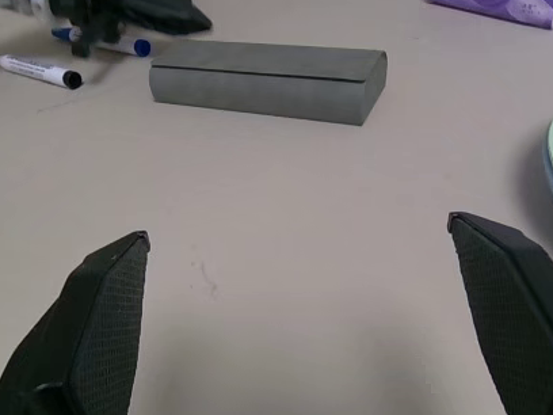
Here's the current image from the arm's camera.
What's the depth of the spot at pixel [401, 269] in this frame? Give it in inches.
9.3 inches
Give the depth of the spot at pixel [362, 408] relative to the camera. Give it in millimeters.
184 millimeters
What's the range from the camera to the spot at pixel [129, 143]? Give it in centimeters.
34.6 centimeters
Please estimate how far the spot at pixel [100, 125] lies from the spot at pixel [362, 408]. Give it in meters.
0.273 meters
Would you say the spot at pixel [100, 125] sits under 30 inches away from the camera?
yes
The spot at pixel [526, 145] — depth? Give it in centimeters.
30.1 centimeters
